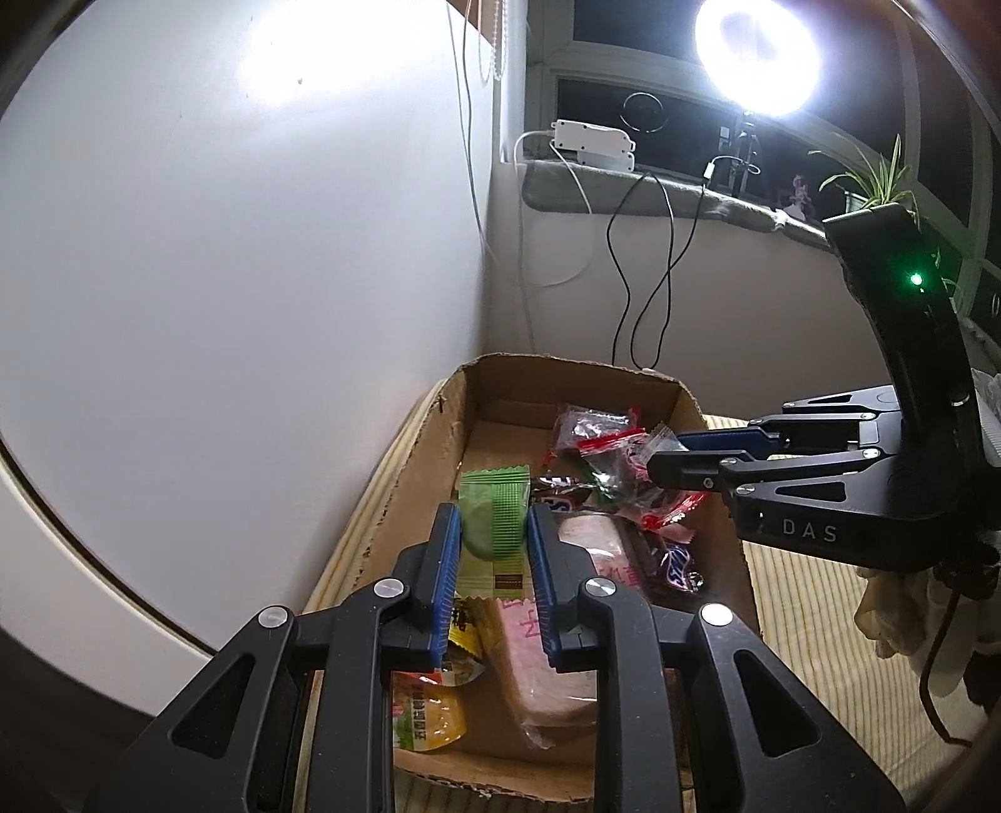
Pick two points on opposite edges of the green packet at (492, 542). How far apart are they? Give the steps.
Real size ≈ 4.1 cm
Endpoints: (490, 598), (495, 469)
Size in the image = √((495 - 490)² + (598 - 469)²) = 129 px
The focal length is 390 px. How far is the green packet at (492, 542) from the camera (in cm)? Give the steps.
Depth = focal length · real size / size in the image = 390 · 4.1 / 129 = 12.4 cm
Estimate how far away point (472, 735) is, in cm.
13.4
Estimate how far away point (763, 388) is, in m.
0.616
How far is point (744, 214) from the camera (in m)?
0.448
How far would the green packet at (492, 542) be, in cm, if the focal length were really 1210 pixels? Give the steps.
Depth = focal length · real size / size in the image = 1210 · 4.1 / 129 = 38.5 cm
